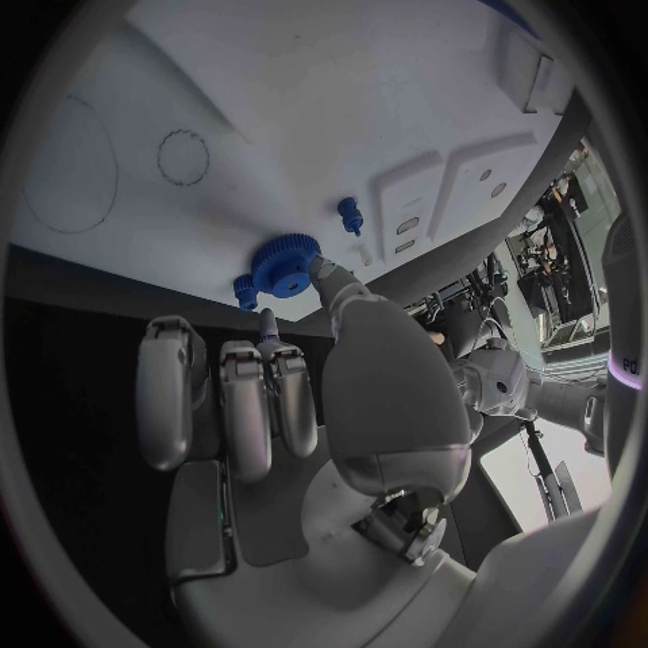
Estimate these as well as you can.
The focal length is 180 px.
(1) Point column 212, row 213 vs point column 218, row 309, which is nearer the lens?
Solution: Point column 212, row 213.
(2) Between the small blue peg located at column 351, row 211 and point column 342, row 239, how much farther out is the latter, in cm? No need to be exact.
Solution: 4 cm.
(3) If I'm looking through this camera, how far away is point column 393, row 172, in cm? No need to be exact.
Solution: 9 cm.
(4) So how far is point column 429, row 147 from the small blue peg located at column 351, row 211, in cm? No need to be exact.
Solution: 6 cm.
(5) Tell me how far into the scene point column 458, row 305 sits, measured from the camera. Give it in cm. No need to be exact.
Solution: 125 cm.
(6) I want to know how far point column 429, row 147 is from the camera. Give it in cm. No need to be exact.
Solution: 8 cm.
